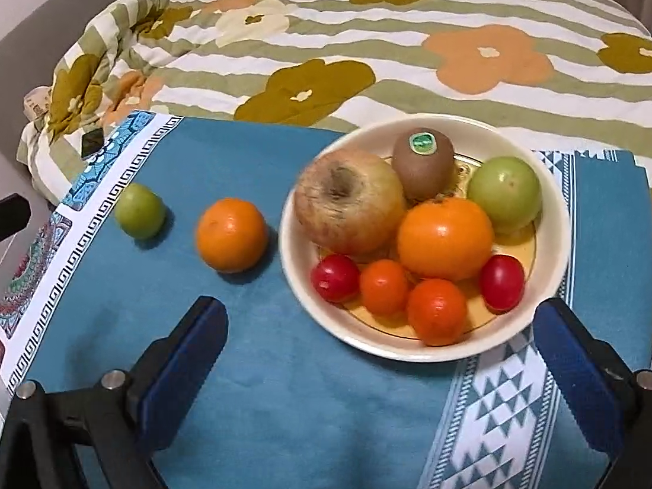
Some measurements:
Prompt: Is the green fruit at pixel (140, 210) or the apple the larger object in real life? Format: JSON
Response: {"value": "apple"}

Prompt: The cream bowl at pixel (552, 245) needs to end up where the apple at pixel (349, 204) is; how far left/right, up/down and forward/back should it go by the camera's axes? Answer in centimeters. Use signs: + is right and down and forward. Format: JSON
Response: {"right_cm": -13.4, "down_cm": -2.7, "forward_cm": -0.4}

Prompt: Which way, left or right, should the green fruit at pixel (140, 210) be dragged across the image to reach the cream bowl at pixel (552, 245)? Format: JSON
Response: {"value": "right"}

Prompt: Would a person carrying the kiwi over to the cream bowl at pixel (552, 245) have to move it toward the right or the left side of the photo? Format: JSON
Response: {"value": "right"}

